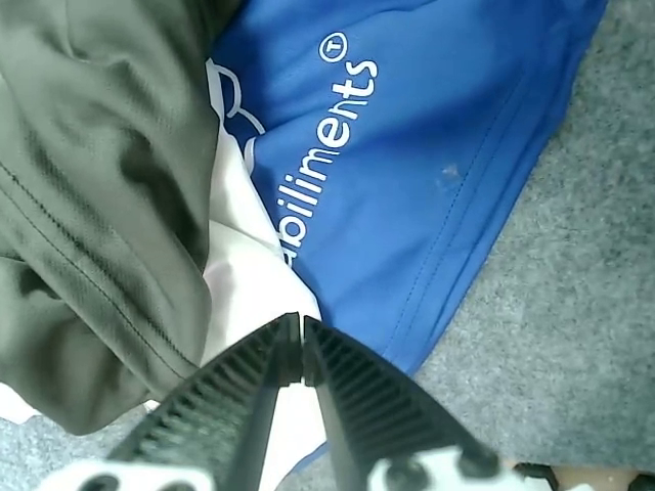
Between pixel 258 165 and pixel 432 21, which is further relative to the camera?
pixel 258 165

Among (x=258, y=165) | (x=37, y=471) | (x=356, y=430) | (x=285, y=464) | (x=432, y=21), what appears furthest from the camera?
(x=37, y=471)

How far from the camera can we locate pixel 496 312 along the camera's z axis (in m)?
0.214

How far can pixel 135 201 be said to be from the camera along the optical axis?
0.164 meters

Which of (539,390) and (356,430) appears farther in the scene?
(539,390)

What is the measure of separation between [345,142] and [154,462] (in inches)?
5.73

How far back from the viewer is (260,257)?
0.211 metres

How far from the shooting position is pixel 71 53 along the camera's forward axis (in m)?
0.159

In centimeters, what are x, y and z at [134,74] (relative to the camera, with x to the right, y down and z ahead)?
(-6.4, -5.8, 15.6)

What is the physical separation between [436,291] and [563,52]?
0.359 ft

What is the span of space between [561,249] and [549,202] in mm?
22

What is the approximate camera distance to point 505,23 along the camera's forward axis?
0.571 ft

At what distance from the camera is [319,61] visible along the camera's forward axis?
7.64 inches

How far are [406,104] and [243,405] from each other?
0.141 m

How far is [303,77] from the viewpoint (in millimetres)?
198

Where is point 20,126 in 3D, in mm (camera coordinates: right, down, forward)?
(-112, -44, 170)

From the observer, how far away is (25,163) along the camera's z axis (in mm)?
173

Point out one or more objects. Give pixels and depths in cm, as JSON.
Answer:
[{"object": "white shirt", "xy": [242, 277], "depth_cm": 21.2}, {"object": "blue shirt", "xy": [410, 154], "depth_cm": 19.9}, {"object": "olive shirt", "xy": [92, 185], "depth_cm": 16.3}]
